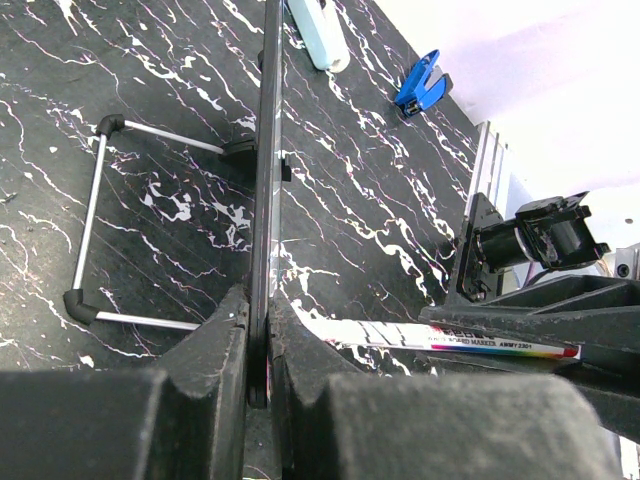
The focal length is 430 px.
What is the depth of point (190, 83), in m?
0.391
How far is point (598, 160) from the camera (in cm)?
74.4
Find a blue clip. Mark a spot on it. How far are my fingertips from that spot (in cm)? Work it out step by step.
Where the fingertips would meet: at (257, 295), depth ≈ 14.9 cm
Blue clip: at (426, 85), depth ≈ 63.0 cm
Forward = object depth − fingertip depth = 63.0 − 14.9 = 48.1 cm
Right of the fingertips ≈ 24.1 cm
Down from the fingertips ≈ -25.1 cm
Total distance = √(forward² + right² + down²) = √(48.1² + 24.1² + (-25.1)²) = 59.4 cm
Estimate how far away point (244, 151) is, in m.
0.387
